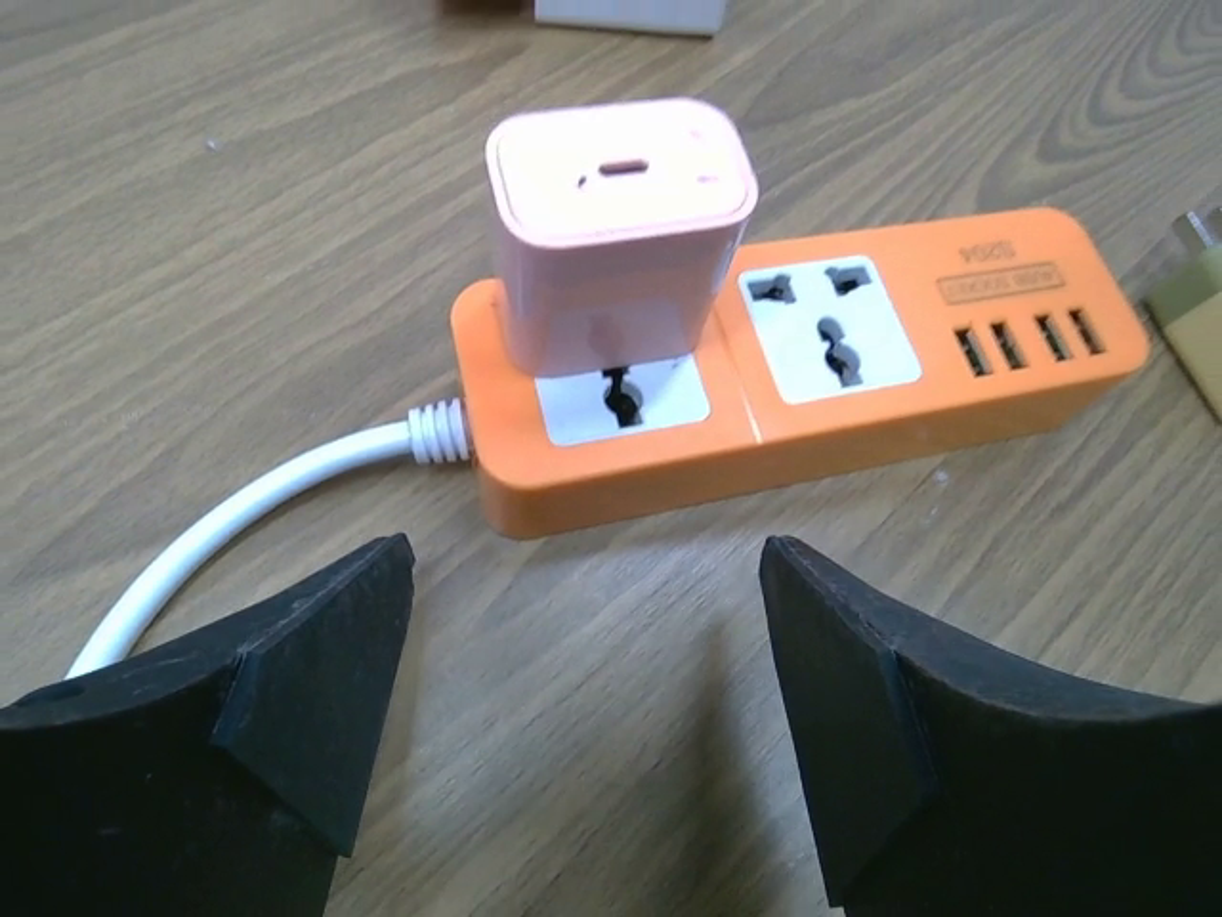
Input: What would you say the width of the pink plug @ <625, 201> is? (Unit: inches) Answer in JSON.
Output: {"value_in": 1.6}
